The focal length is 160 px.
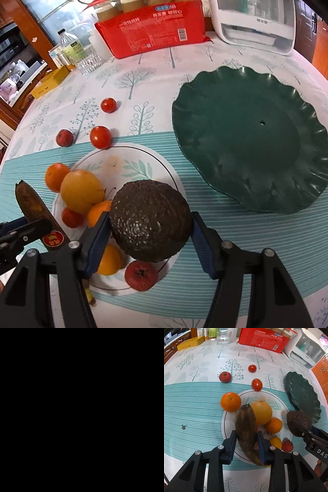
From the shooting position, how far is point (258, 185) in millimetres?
137

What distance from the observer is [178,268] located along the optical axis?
0.129m

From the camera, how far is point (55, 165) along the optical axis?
0.184 m

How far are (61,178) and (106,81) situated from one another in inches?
10.45

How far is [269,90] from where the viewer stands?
19.4 cm

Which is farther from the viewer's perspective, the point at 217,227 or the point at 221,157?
the point at 221,157

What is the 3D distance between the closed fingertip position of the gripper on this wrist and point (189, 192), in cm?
5.5

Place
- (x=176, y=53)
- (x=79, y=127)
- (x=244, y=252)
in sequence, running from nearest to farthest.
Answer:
(x=244, y=252) → (x=79, y=127) → (x=176, y=53)

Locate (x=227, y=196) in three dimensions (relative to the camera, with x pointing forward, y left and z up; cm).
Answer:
(15.3, -6.9, -3.4)

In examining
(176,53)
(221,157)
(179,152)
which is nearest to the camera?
(221,157)

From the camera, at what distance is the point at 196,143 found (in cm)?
16.8

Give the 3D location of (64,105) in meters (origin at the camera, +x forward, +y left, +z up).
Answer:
(0.326, 0.259, 0.160)

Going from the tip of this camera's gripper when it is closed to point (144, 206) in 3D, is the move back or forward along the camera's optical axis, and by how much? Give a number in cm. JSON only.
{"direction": "back", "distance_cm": 3.7}

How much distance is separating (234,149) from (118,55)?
1.394 feet

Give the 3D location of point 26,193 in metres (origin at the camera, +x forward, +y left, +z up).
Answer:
(0.112, 0.144, -0.029)

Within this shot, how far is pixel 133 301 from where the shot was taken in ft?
0.381

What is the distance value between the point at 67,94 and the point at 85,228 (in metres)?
0.394

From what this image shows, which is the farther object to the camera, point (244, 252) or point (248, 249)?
point (248, 249)

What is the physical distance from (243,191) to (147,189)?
0.301ft

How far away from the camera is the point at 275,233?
0.122 metres

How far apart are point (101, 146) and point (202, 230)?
0.571ft

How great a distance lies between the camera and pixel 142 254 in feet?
0.269

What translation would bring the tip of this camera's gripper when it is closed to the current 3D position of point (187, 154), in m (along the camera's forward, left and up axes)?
(0.030, -0.035, 0.054)

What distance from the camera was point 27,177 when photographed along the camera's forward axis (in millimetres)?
241

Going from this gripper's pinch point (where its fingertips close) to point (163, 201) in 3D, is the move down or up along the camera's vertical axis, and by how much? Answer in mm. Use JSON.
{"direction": "up", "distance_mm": 21}

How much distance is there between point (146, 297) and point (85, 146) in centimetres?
23.7

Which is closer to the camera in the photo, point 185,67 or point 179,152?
point 179,152
